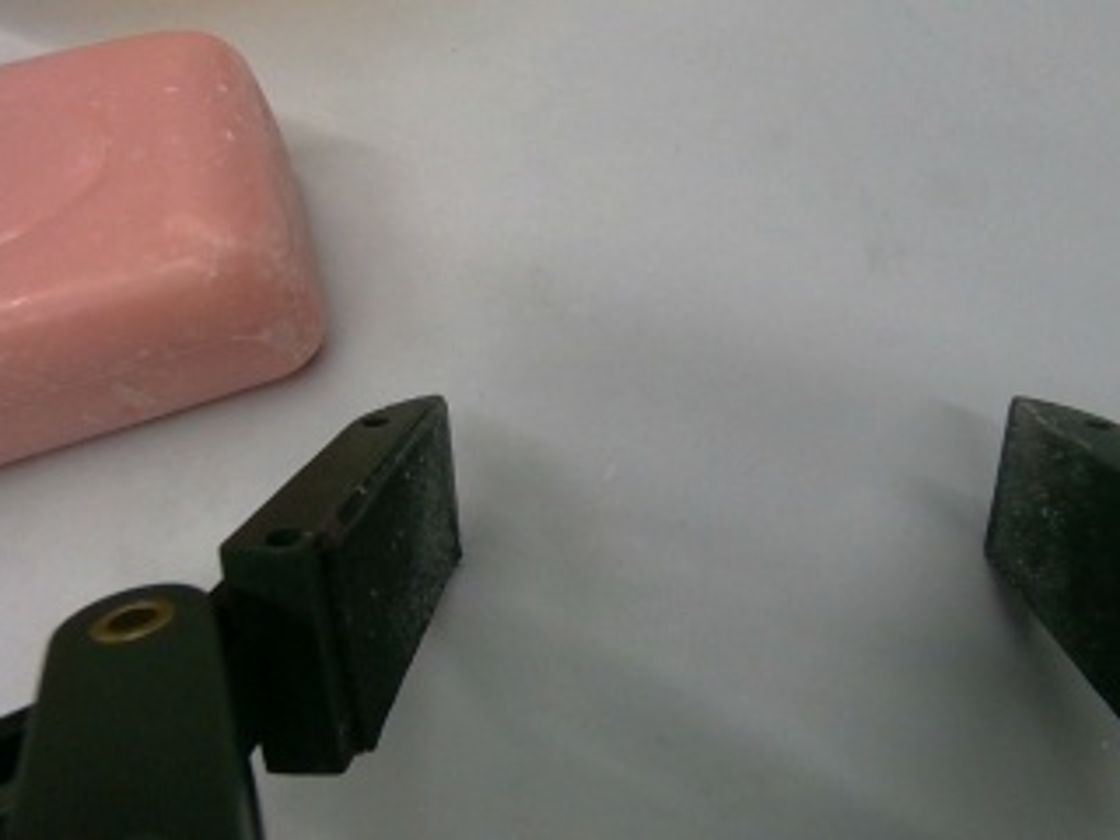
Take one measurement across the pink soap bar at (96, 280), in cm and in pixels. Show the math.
Real span ≈ 5.3 cm
Edges: (47, 56), (128, 425)
Span in pixels = √((128 − 47)² + (425 − 56)²) = 378 px
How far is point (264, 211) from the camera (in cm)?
10.0
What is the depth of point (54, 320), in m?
0.089
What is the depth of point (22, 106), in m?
0.102
